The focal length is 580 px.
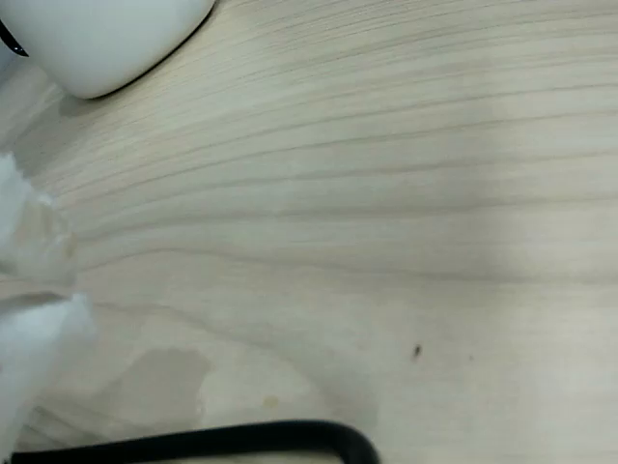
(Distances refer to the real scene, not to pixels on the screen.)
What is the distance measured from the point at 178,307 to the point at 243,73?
0.074m

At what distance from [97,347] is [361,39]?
9.3 centimetres

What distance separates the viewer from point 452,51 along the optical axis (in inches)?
4.41

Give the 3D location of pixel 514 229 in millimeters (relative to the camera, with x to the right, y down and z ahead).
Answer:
(25, -2, 79)

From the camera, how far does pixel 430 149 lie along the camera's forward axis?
97 mm

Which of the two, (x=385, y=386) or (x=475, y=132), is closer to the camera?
(x=385, y=386)

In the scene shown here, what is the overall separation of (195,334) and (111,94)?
13.7 cm

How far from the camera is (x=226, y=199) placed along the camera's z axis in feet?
0.374

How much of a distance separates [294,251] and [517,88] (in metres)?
0.049

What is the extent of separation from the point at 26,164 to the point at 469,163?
18.5cm

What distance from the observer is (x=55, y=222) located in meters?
0.148

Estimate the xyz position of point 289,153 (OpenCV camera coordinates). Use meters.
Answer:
(-0.009, -0.018, 0.114)

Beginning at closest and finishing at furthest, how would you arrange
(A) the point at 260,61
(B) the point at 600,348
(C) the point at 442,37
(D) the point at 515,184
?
1. (B) the point at 600,348
2. (D) the point at 515,184
3. (C) the point at 442,37
4. (A) the point at 260,61

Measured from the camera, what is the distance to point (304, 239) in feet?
0.317

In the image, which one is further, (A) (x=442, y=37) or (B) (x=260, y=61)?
(B) (x=260, y=61)

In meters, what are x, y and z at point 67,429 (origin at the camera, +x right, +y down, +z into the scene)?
(-0.052, 0.036, 0.094)

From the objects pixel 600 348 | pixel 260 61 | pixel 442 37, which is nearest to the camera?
pixel 600 348

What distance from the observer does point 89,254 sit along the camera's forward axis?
0.128m

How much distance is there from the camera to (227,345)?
3.52 inches

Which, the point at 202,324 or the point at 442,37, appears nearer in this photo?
the point at 202,324

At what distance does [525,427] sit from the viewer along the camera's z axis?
6.1 centimetres

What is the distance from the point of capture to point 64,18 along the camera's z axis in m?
0.156

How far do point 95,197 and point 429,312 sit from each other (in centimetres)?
10.6
